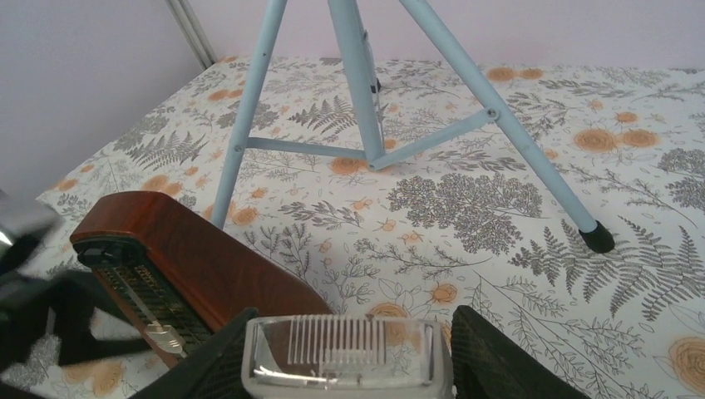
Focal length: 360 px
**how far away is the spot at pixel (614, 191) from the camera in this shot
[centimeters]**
Roughly 33.7cm

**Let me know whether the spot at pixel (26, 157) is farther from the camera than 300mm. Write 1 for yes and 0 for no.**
1

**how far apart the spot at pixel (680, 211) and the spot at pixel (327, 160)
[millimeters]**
Roughly 360mm

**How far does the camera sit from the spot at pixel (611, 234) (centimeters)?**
Roughly 29.0cm

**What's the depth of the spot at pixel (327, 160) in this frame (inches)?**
Roughly 18.3in

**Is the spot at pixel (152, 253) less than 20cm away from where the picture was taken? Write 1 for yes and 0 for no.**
1

